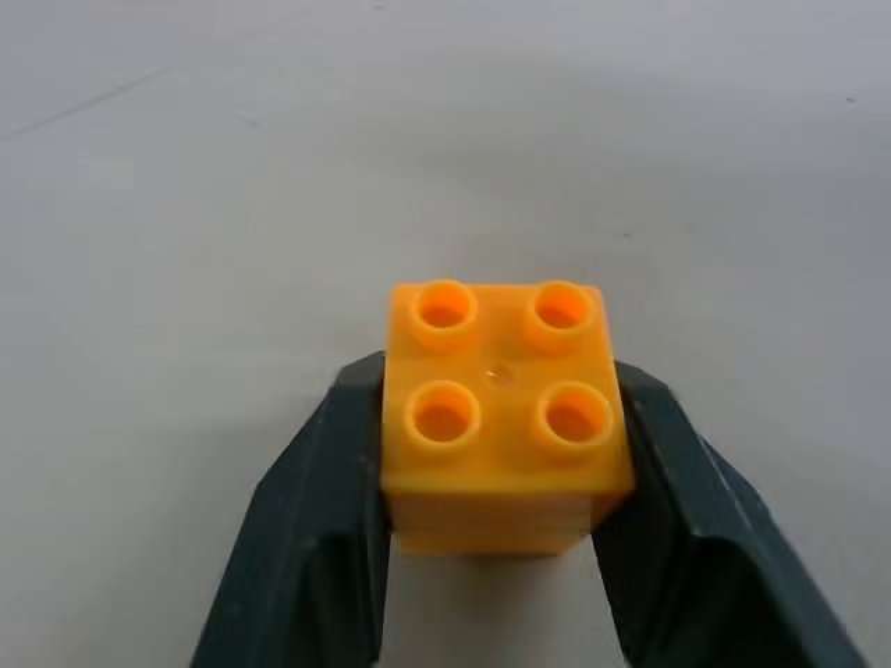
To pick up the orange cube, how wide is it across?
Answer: 3.1 cm.
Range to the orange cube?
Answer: 7.2 cm.
